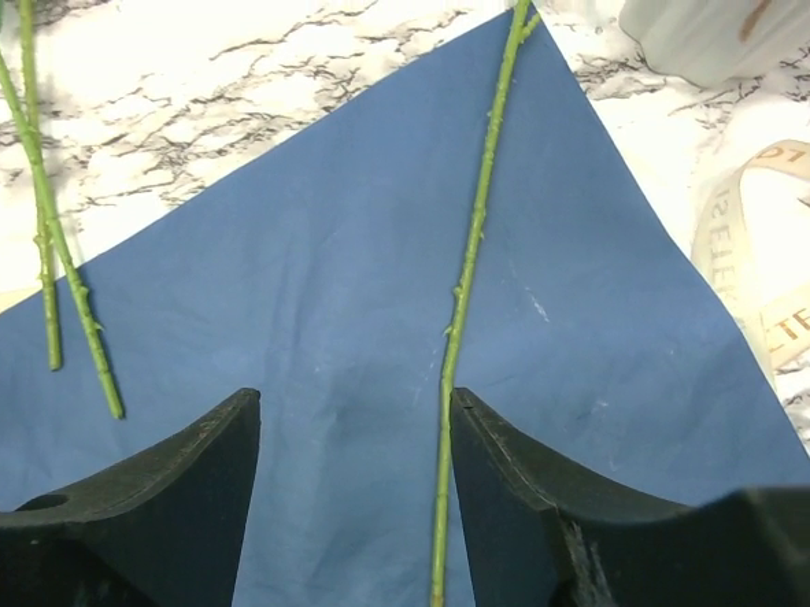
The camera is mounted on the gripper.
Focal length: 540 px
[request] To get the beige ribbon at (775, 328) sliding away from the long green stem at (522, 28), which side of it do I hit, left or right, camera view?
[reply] left
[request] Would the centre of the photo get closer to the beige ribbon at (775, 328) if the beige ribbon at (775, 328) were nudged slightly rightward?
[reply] no
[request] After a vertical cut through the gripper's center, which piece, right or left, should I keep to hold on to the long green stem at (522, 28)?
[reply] right
